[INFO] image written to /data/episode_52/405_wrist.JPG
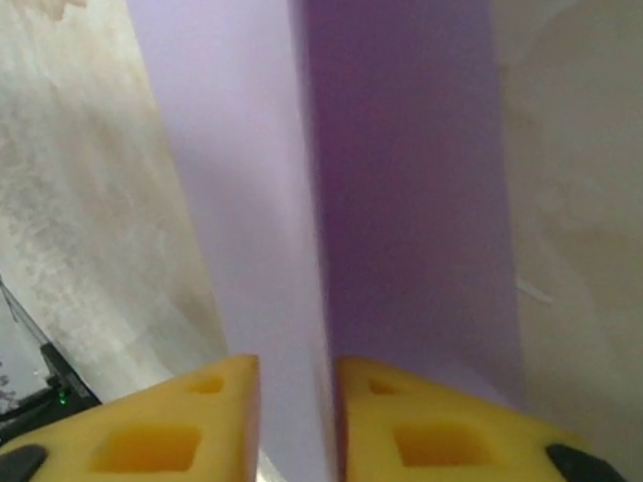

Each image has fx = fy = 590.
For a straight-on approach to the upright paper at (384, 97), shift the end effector 0.013 metres to the right and 0.042 metres up.
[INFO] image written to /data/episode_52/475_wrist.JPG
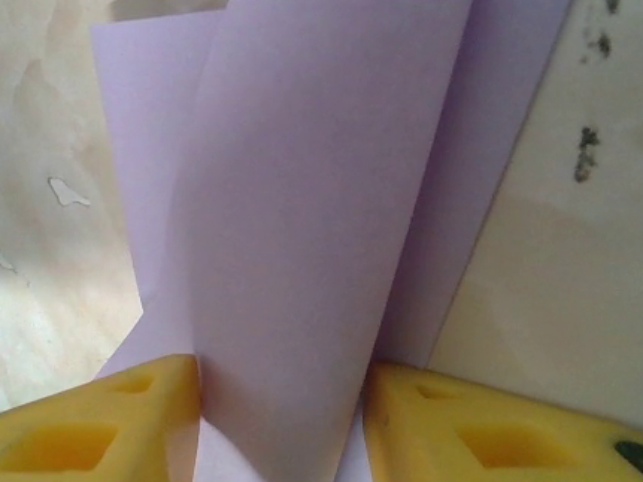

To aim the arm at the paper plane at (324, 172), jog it 0.003 metres to the right and 0.039 metres up.
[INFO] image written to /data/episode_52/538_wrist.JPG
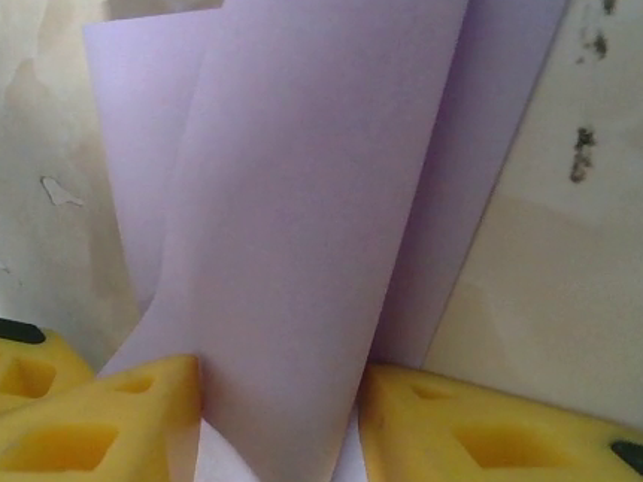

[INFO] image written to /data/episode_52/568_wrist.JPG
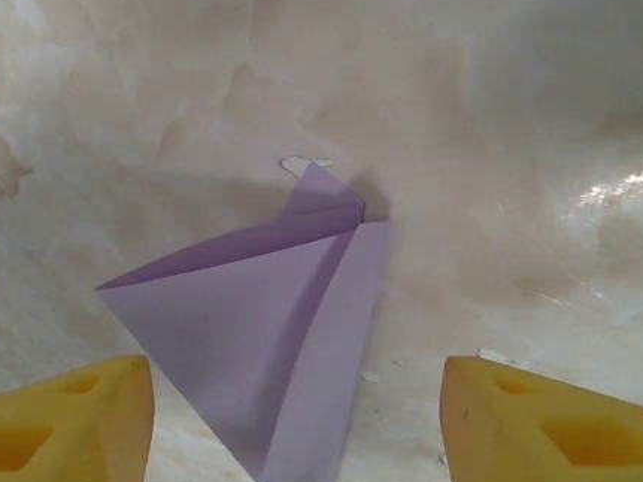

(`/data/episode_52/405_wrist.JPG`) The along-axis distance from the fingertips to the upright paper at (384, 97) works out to 0.017 metres.
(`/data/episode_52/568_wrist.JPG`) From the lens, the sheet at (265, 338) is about 0.169 metres away.
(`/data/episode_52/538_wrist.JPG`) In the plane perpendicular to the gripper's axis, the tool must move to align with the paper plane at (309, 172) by 0.001 metres to the right and 0.038 metres up.
